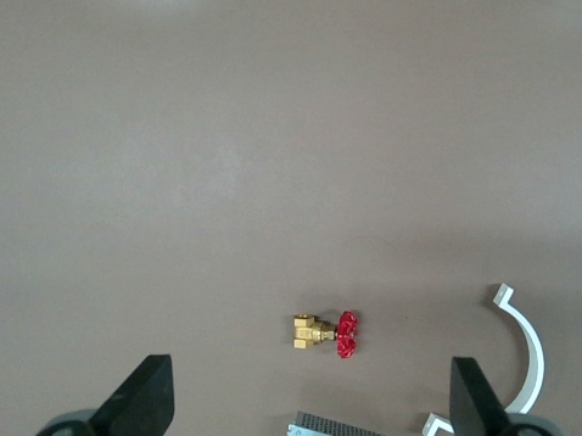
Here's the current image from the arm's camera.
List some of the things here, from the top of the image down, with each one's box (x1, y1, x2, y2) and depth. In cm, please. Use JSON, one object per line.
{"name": "white curved handle", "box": [493, 284, 544, 413], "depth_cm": 53.9}
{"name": "brass valve", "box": [293, 314, 336, 350], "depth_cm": 53.8}

